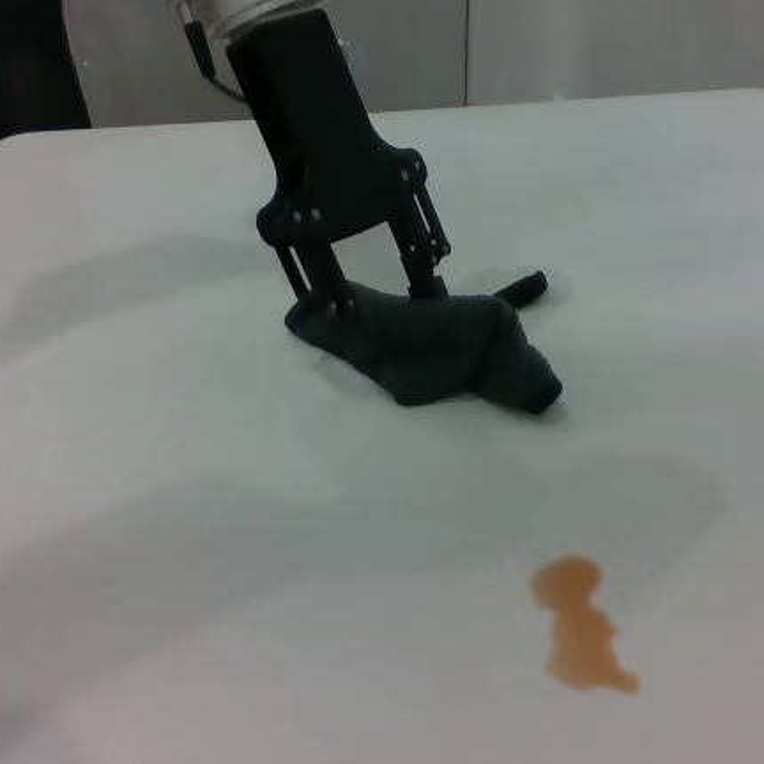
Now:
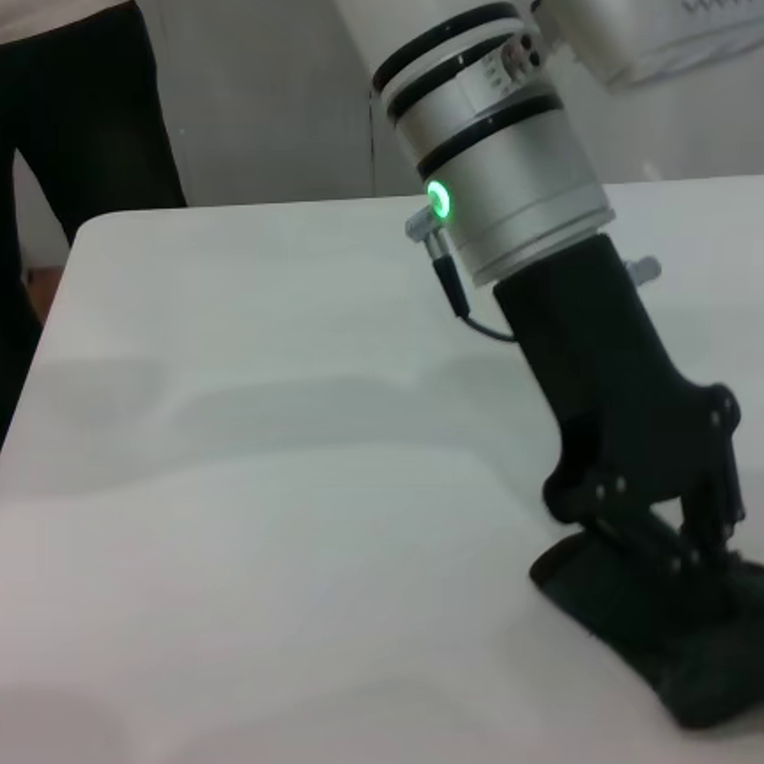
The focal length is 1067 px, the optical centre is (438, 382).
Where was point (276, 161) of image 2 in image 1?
[187, 95]
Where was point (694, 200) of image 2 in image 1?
[593, 118]
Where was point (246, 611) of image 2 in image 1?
[170, 492]
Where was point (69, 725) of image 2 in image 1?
[5, 596]
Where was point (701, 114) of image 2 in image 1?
[606, 42]
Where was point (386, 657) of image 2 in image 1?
[304, 527]
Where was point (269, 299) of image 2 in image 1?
[183, 214]
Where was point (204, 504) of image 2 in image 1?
[126, 401]
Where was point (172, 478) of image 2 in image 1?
[93, 378]
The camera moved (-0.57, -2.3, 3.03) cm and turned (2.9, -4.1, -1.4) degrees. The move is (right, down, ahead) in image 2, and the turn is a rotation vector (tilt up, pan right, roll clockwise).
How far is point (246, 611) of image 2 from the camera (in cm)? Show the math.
Match in image 1: (170, 492)
Lens distortion: small
With the camera's turn undone = (170, 492) rotated by (-2.9, 4.1, 1.4) degrees = (245, 539)
Shift in y = 539 − 611 = -72 px
Pixels from centre = 539 − 382 = 157 px
Depth = (focal length × move down − pixels from centre × move ahead) / shift = (1067 × (-2.3) − 157 × 3.03) / (-72) = (-2454.1 − 475.71) / (-72) = -2929.81 / (-72) = 40.7 cm
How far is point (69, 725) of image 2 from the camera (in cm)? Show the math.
Match in image 1: (5, 596)
Lens distortion: small
With the camera's turn undone = (5, 596) rotated by (-2.9, 4.1, 1.4) degrees = (82, 637)
Shift in y = 637 − 725 = -88 px
Pixels from centre = 637 − 382 = 255 px
Depth = (focal length × move down − pixels from centre × move ahead) / shift = (1067 × (-2.3) − 255 × 3.03) / (-88) = (-2454.1 − 772.65) / (-88) = -3226.75 / (-88) = 36.7 cm
